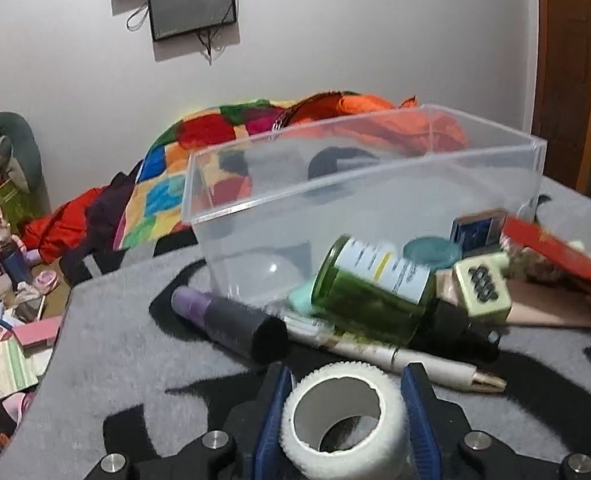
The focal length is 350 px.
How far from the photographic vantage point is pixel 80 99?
1438 millimetres

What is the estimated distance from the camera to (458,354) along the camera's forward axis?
6.01 inches

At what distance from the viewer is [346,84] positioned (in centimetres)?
176.5

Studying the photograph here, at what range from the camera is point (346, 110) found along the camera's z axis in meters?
0.596

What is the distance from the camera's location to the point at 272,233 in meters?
0.200

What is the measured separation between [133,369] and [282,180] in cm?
22.3

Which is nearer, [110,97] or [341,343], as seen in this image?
[341,343]

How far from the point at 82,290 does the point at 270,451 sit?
27.1 cm

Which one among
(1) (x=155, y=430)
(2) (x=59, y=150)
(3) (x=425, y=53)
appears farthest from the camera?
(3) (x=425, y=53)

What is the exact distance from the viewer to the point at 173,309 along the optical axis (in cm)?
22.2

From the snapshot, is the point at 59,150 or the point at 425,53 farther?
the point at 425,53

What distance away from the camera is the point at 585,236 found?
0.225m

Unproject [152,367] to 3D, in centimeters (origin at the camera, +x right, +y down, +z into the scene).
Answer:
(-8.6, 7.2, 18.6)

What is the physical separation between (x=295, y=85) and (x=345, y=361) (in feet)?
5.809

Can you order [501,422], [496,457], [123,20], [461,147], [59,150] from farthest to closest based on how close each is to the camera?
[59,150] > [123,20] > [461,147] > [501,422] > [496,457]

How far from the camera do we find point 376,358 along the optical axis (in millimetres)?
157

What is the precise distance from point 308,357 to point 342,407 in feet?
0.210

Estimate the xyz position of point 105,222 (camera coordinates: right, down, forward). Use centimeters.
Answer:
(-50.8, -6.1, 84.2)

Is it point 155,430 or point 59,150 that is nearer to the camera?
point 155,430

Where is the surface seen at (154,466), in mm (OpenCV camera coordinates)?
(-36, 52, 67)

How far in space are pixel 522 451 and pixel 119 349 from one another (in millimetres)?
234

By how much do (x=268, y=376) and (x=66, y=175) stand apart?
197.8 centimetres

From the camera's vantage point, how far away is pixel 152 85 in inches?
60.13
